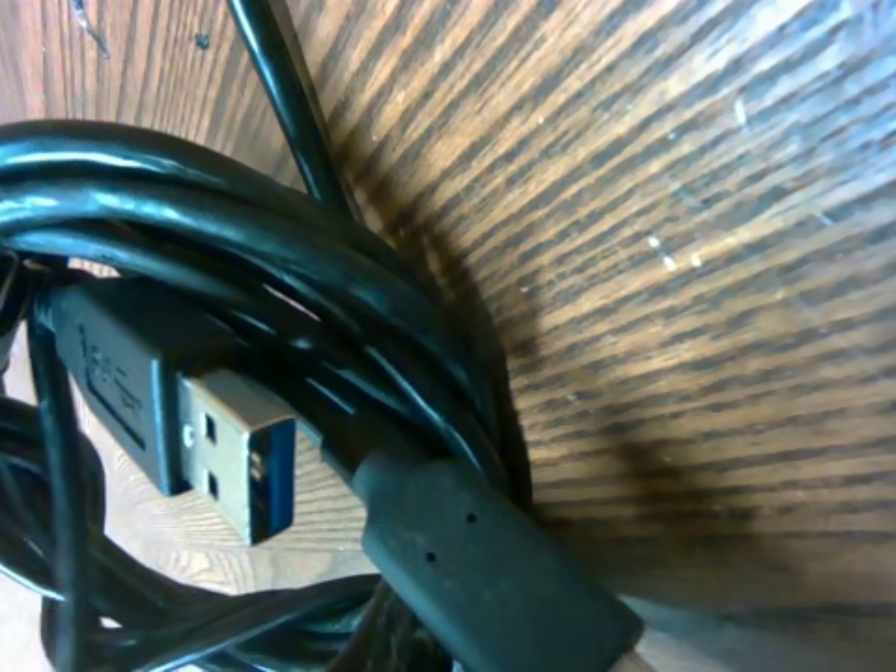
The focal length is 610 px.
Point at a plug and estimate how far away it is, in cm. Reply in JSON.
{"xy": [202, 428], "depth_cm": 7.5}
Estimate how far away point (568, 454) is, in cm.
7.9
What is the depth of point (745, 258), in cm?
5.1
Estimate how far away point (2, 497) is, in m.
0.108
